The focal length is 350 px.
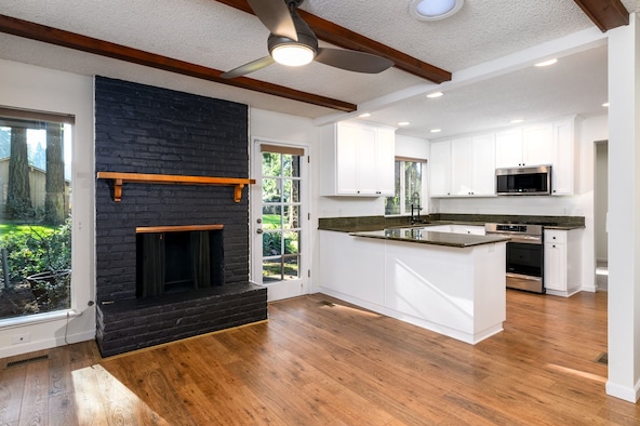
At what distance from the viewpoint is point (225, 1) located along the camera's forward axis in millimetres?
1980

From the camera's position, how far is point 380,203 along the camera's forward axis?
5.75 m

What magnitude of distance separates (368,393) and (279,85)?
2.95 m

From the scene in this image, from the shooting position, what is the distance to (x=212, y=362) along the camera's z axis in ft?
9.50

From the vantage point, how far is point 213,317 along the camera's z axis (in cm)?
353

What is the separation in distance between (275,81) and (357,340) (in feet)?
8.74

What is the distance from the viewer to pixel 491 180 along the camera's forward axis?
5.75 metres

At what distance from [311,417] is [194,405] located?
0.77m

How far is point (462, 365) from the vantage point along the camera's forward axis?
281 cm

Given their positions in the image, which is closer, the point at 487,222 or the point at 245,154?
the point at 245,154

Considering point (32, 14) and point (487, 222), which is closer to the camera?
point (32, 14)

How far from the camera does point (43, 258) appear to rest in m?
3.28

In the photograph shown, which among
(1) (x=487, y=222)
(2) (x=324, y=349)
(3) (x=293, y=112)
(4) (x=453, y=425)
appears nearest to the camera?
(4) (x=453, y=425)

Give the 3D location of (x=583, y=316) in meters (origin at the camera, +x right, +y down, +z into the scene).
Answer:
(2.94, 1.15, 3.96)

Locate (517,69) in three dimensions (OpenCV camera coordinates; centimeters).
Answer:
(164, -119, 293)

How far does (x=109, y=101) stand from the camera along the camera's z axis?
3.34m

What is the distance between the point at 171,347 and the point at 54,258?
1.41 meters

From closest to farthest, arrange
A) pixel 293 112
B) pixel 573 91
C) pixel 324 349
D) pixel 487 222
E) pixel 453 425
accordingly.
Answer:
pixel 453 425
pixel 324 349
pixel 573 91
pixel 293 112
pixel 487 222

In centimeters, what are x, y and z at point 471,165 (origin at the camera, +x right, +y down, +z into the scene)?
(258, -80, 599)

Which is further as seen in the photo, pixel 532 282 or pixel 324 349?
pixel 532 282

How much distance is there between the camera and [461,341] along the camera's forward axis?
329 cm

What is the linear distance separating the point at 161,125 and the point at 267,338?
7.95 ft

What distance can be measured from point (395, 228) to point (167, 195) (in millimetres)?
3195
